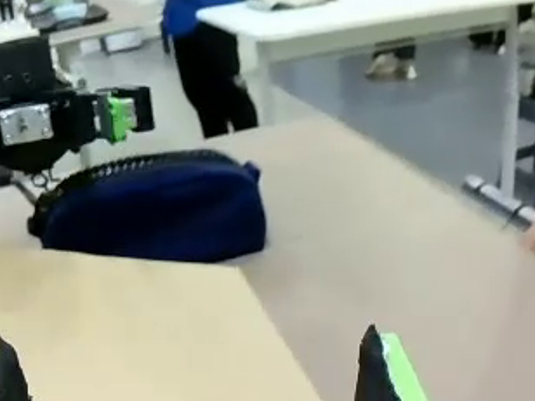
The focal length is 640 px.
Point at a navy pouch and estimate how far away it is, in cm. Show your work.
Pixel: (171, 205)
Edges: (35, 205), (263, 205)
Span in the image = 263 - 35 = 228 px
True span: about 20.5 cm
Depth = focal length * true span / span in the image = 640 * 20.5 / 228 = 57.5 cm
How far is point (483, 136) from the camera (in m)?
2.804
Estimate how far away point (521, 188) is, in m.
2.246
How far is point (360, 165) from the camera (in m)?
0.724
